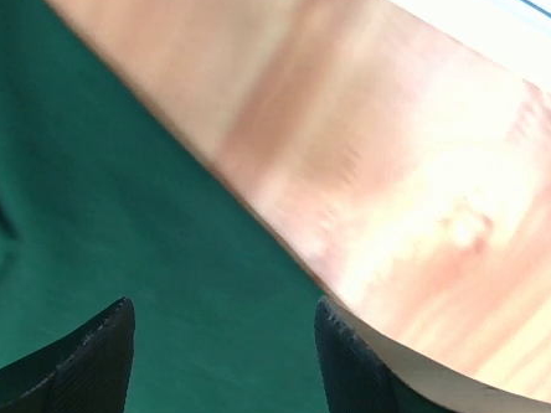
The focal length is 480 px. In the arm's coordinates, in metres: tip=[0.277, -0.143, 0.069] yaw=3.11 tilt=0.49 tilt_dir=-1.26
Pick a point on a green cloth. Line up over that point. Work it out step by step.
Green cloth: at (15, 195)
Where the gripper would land: (249, 248)
Error right in the image ≈ -0.100 m
Error up in the image ≈ 0.019 m
Image right, in the arm's axes = (cos(yaw), sin(yaw)) = (cos(3.11), sin(3.11)) = (-1.000, 0.032)
Image up, in the arm's axes = (-sin(yaw), cos(yaw)) = (-0.032, -1.000)
Move = error right × image right + error up × image up = -0.100 × (-1.000, 0.032) + 0.019 × (-0.032, -1.000) = (0.099, -0.022) m
New position = tip + move = (0.277, -0.143) + (0.099, -0.022) = (0.376, -0.165) m
Length of the move = √(0.099² + (-0.022)²) = 0.101 m
Lined up already (within 0.02 m)? 0.101 ≥ 0.02, so no
